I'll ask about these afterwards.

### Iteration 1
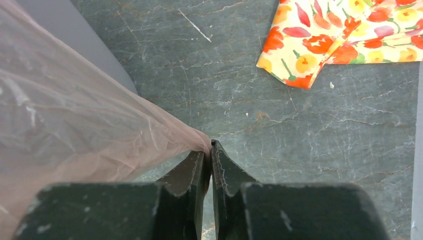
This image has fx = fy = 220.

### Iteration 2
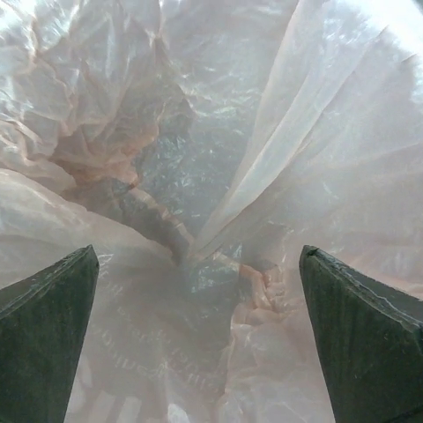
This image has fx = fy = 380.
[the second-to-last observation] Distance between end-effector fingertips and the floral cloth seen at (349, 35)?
roughly 30.5cm
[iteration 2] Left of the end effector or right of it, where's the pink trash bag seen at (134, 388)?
Left, I think.
